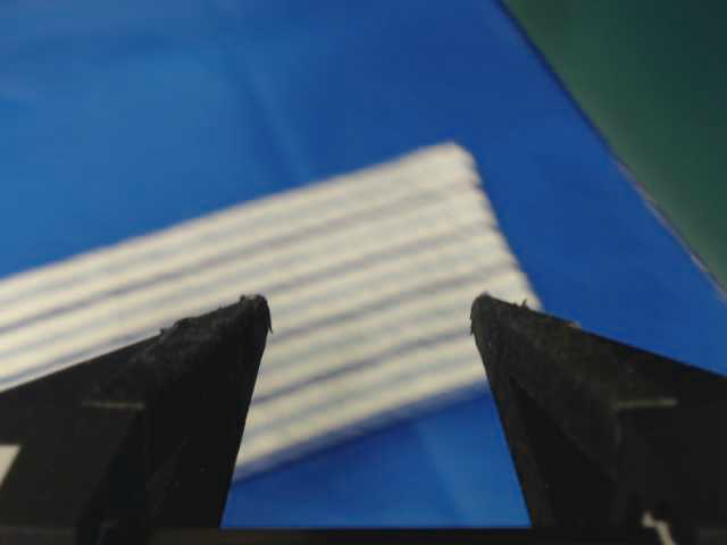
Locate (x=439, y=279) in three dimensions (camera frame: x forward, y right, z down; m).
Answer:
(0.384, 0.042, -0.002)

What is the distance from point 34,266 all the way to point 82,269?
0.104 ft

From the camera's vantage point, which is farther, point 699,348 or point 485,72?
point 485,72

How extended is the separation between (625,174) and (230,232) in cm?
22.7

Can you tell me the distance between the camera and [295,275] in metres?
0.39

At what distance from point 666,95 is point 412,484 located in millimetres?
297

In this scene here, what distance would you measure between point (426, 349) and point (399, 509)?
8.0 cm

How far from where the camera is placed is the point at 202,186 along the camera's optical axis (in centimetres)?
42.0

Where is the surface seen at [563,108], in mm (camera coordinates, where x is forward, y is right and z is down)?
(454, 126, -108)

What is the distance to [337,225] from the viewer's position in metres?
0.40

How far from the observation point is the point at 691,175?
1.391ft

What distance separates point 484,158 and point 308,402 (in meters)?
0.18

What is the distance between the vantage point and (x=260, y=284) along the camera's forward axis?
381 millimetres

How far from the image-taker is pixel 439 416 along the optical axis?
1.124 ft

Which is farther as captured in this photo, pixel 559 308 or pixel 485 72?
pixel 485 72

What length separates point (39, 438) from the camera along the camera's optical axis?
3.11 inches

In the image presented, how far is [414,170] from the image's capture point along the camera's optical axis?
42.5 centimetres

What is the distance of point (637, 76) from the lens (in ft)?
1.54

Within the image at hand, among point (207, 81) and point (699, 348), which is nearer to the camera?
point (699, 348)

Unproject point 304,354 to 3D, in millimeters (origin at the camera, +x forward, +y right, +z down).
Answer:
(359, -26, 35)

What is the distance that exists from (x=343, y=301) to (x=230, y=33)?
225mm
